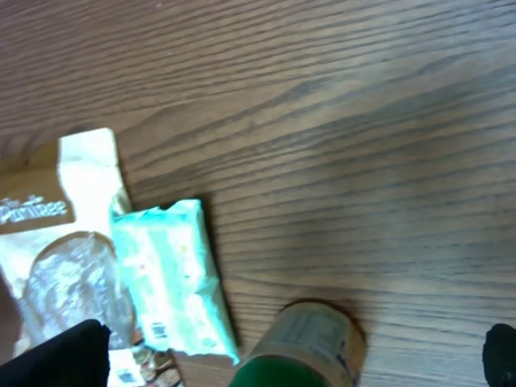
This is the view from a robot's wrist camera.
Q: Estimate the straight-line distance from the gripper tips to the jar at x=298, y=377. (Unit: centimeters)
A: Around 10.1 centimeters, I'd say.
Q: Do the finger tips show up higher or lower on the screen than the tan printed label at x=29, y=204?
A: In the 2D image, the finger tips appear lower than the tan printed label at x=29, y=204.
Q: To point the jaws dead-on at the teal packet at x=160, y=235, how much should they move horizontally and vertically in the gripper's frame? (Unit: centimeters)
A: Move 9.5 centimeters left and 4.7 centimeters down.
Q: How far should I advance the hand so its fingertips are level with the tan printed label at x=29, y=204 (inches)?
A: Looks like 7.0 inches.
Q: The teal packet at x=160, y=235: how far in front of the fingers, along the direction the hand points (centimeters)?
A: That'd be 13.9 centimeters.
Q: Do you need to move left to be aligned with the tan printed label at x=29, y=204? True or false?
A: true
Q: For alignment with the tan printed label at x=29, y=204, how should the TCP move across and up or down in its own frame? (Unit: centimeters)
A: Move 20.8 centimeters left and 4.4 centimeters down.
